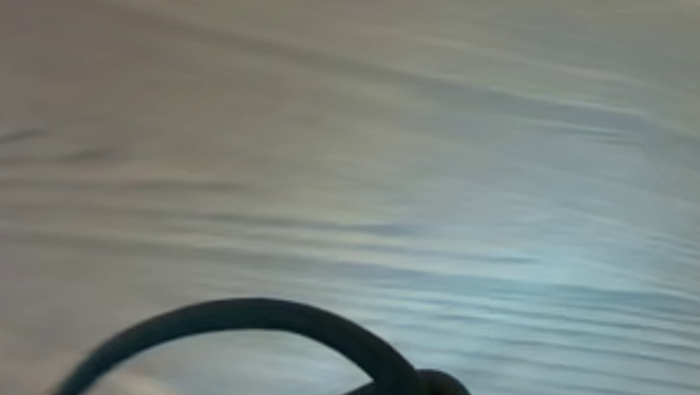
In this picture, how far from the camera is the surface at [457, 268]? 44.0 centimetres
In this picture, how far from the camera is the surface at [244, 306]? 45.3 centimetres
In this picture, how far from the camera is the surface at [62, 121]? 50.0 centimetres
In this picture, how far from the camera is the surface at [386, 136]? 46.7 centimetres
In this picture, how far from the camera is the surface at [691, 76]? 44.6 centimetres
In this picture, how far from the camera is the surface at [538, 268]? 43.2 centimetres
